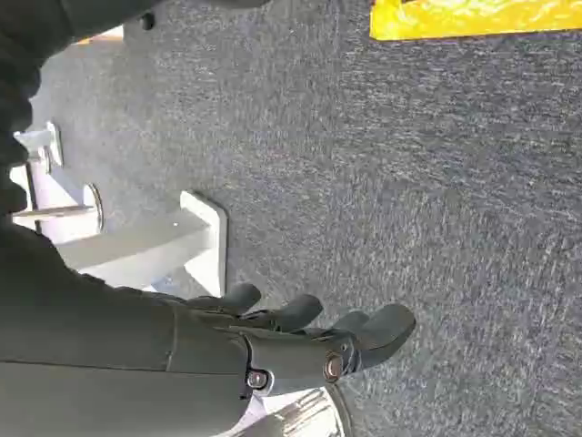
- sensor-to-spot at (501, 229) distance: 647 millimetres
- measured depth of the spot at (372, 62): 763 millimetres
- the spot at (578, 265) range from camera: 578 millimetres
